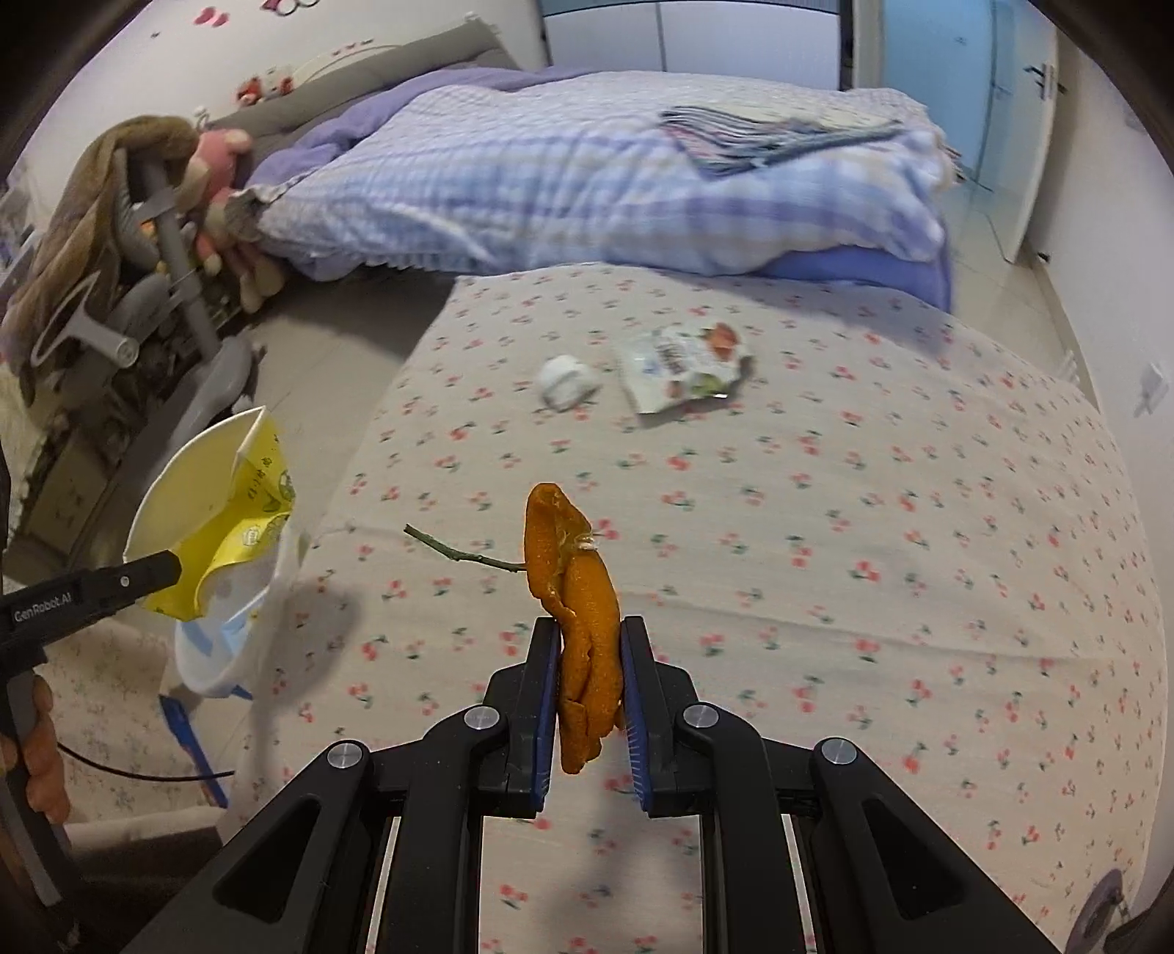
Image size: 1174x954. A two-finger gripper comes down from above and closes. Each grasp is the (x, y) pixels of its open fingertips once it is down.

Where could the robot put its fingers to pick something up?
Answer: [[533, 409], [591, 363]]

